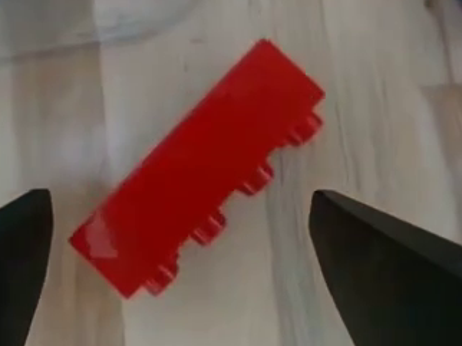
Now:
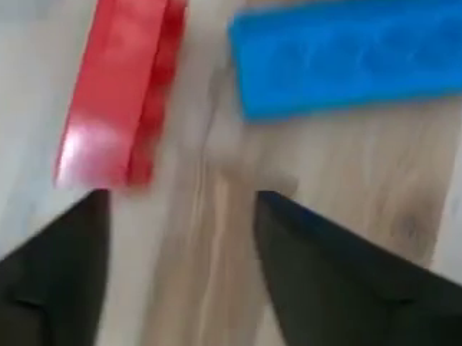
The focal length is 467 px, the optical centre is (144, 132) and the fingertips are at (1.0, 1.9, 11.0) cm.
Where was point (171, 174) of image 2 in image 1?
[428, 122]
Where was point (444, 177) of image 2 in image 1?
out of view
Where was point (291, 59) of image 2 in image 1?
out of view
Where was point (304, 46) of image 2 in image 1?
out of view
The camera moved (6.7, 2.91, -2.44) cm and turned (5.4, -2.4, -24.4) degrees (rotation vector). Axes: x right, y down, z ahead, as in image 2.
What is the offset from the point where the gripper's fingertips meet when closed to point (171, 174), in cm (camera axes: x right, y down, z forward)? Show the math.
Match in image 1: (428, 122)
Lens distortion: small
Corrected for the turn = (428, 122) rotated by (-5.4, 2.4, 24.4) degrees = (428, 293)
Shift in x = 428 − 171 = 257 px
Pixels from centre = 428 − 144 = 284 px
Depth = (focal length × move right − pixels from centre × move ahead) / shift = (467 × 6.7 − 284 × (-2.44)) / 257 = (3128.9 − (-692.96)) / 257 = 3821.86 / 257 = 14.9 cm
Right of the camera = (x − centre x) × depth / focal length = (171 − 144) × 14.9 / 467 = 0.9 cm
Down from the camera = (y − centre y) × depth / focal length = (174 − 132) × 14.9 / 467 = 1.3 cm
From the fingertips = (right, down, depth) − fingertips = (0.9, 1.3, 14.9) − (1.0, 1.9, 11.0) = (-0.1, -0.6, 3.9) cm
If I closed now, would that point be between the fingertips? no
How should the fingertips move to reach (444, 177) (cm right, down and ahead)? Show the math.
Match in image 1: out of view, so can't triangulate
Depth ≈ 14.0 cm
Right of the camera = (x − centre x) × depth / focal length = (444 − 144) × 14.0 / 467 = 9.0 cm
Down from the camera = (y − centre y) × depth / focal length = (177 − 132) × 14.0 / 467 = 1.3 cm
From the fingertips = (right, down, depth) − fingertips = (9.0, 1.3, 14.0) − (1.0, 1.9, 11.0) = (8.0, -0.6, 3.0) cm
If I closed now, would that point be between the fingertips? no
